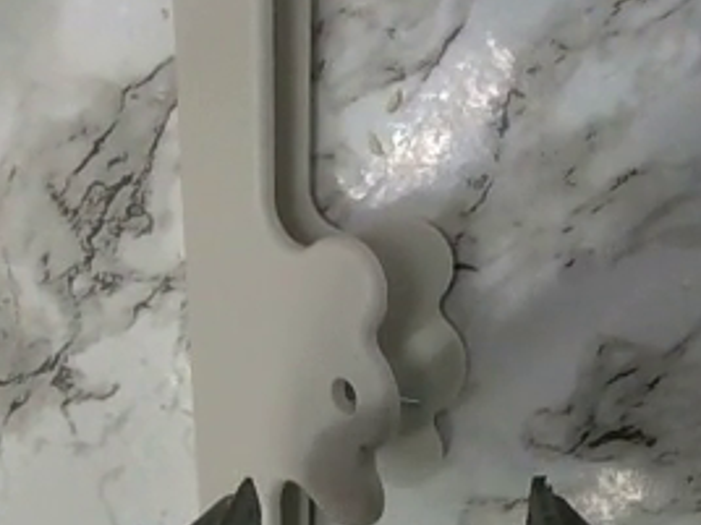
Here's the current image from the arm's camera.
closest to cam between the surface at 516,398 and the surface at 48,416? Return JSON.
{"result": "surface at 516,398"}
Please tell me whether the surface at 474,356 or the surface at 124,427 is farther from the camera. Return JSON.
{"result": "surface at 124,427"}
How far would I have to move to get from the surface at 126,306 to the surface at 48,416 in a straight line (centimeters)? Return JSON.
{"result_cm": 3.1}
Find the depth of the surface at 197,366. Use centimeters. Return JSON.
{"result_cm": 17.5}
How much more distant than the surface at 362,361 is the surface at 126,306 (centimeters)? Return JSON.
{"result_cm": 4.1}
